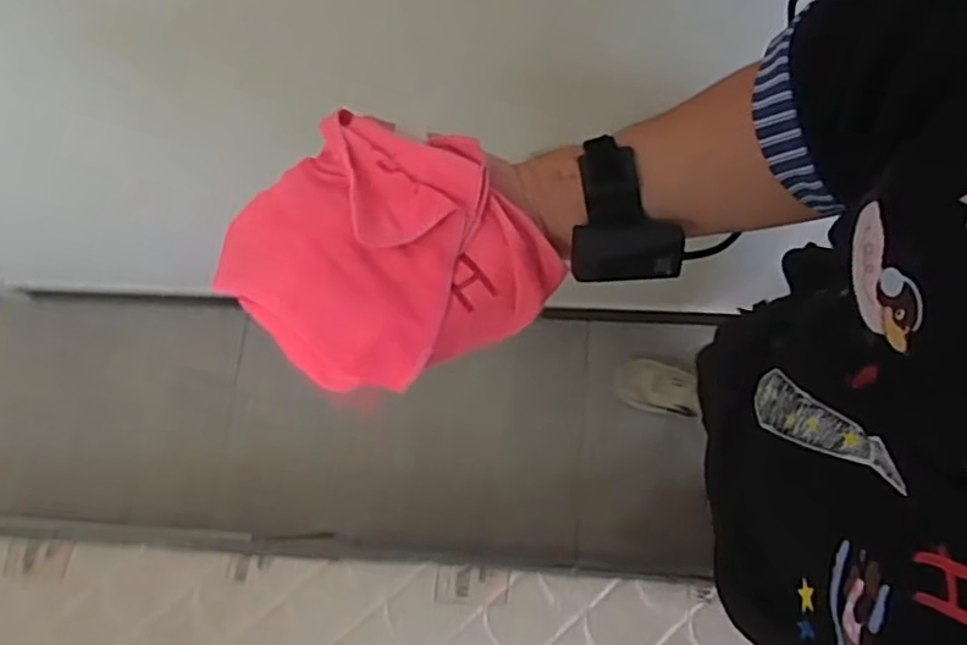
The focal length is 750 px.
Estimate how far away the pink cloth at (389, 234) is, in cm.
47.2
